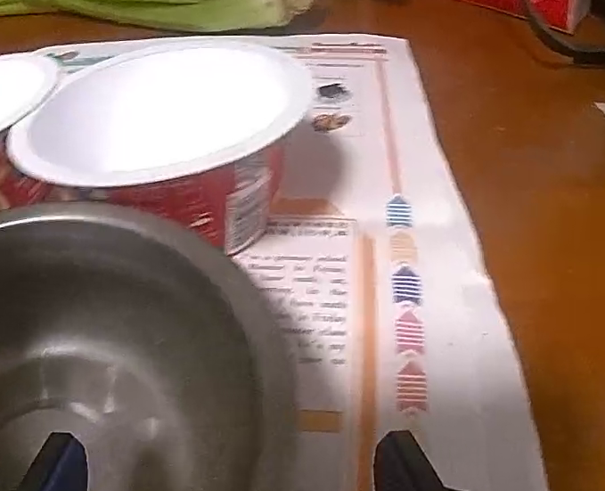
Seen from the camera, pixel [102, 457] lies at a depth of 14 cm.
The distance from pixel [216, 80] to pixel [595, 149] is 20 cm.
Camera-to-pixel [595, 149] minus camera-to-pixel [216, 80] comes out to 4 cm.
